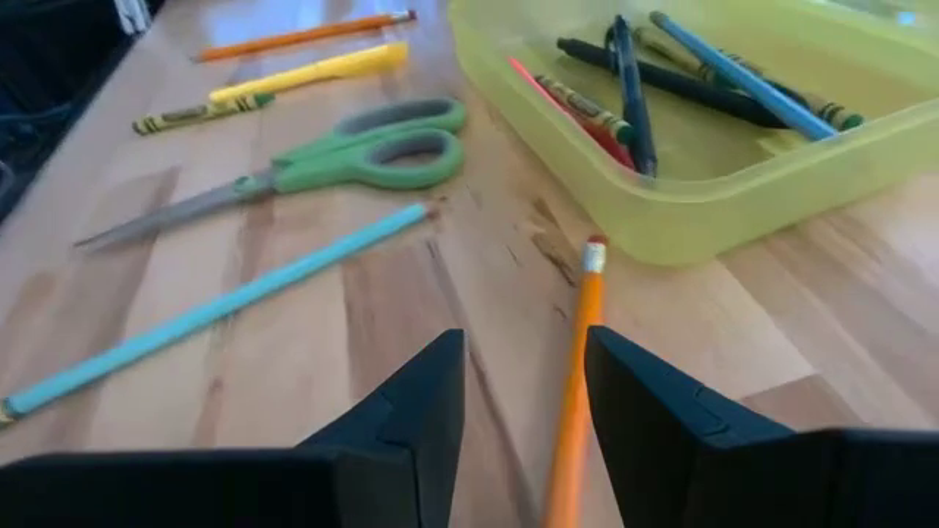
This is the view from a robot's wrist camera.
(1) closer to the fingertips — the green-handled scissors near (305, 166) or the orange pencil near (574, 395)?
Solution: orange pencil
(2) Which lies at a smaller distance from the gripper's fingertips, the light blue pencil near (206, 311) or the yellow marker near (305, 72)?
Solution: light blue pencil
